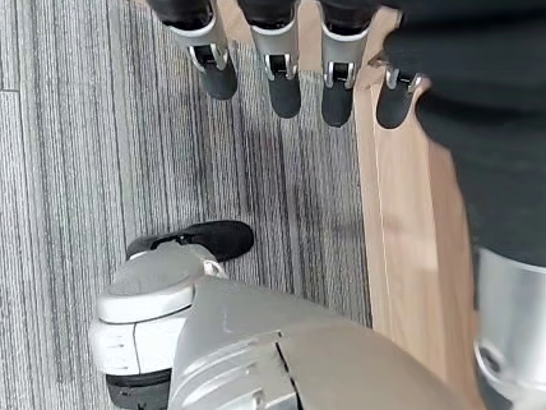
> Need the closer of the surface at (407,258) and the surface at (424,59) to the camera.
surface at (424,59)
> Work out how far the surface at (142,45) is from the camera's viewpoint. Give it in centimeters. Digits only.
63.7
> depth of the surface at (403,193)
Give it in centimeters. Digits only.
66.5
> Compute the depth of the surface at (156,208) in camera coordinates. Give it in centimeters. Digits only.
62.7
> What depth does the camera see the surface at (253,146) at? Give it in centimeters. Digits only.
67.1
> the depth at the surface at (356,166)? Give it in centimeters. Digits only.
71.8
